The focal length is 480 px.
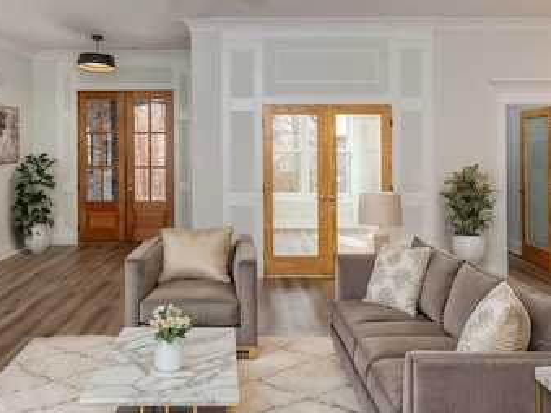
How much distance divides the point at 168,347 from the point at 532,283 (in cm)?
479

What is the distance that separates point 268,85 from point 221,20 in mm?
916

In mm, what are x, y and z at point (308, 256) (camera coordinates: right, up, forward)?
(353, -557, 5808)

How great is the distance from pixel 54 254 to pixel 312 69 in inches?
173

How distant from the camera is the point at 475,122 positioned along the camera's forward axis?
5.80 metres

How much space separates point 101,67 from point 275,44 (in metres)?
2.50

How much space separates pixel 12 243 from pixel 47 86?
2.40 m

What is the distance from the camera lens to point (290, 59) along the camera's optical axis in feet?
18.0

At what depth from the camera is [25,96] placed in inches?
264

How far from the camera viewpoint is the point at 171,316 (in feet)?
7.83

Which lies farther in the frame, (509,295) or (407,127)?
(407,127)

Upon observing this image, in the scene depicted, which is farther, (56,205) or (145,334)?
(56,205)

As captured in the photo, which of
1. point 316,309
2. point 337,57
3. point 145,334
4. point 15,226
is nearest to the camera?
point 145,334

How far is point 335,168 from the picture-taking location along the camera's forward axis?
5687mm

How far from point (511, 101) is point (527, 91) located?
0.75 feet

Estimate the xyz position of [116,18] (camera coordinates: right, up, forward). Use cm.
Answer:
(-180, 211, 505)

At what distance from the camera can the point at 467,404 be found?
6.71ft

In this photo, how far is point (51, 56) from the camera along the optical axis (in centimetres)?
686

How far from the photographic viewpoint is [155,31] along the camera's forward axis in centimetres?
576

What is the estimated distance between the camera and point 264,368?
11.1 feet

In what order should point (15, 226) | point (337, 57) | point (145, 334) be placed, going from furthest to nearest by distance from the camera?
1. point (15, 226)
2. point (337, 57)
3. point (145, 334)

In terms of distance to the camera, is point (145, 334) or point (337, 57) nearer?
point (145, 334)

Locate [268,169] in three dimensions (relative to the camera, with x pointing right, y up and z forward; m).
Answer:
(-0.09, 0.44, 5.63)
